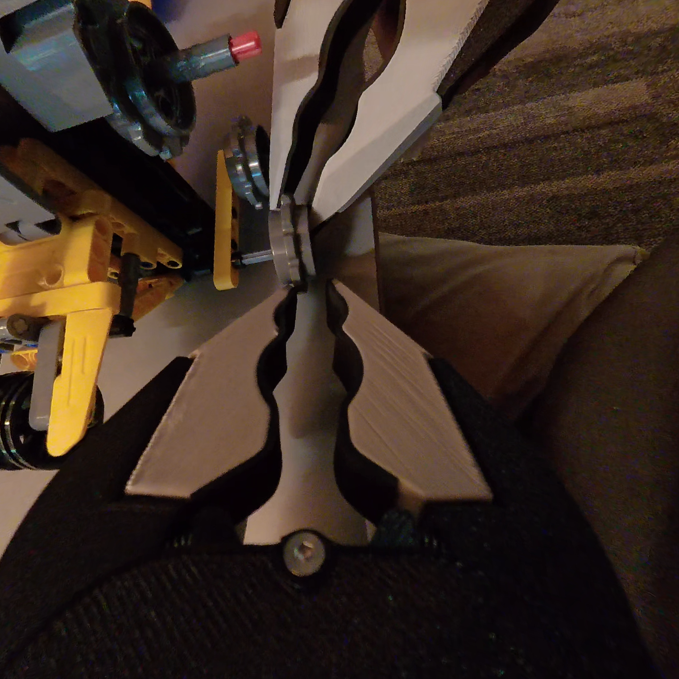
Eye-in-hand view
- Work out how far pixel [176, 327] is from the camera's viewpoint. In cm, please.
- ~17.3 centimetres.
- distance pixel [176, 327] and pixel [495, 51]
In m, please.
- ~0.166 metres.
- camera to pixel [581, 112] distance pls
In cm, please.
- ~93.3 centimetres.
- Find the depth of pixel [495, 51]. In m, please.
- ~0.112 metres.
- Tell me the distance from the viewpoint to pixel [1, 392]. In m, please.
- ~0.097 metres.
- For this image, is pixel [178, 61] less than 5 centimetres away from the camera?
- No.
